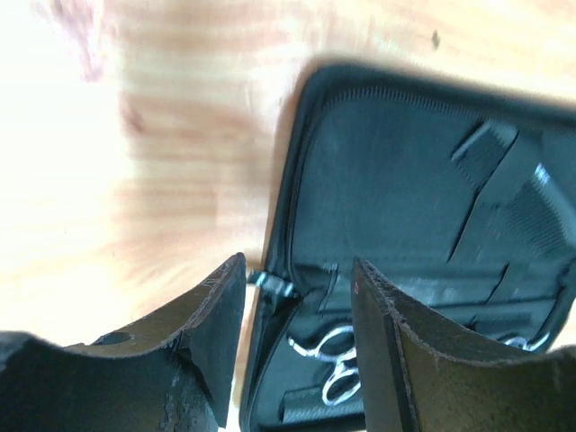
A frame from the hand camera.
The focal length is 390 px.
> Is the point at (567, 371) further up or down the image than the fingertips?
down
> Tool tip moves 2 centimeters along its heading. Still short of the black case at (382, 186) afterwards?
yes
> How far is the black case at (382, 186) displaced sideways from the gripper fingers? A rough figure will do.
right 4 centimeters
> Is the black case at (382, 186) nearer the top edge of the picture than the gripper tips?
yes
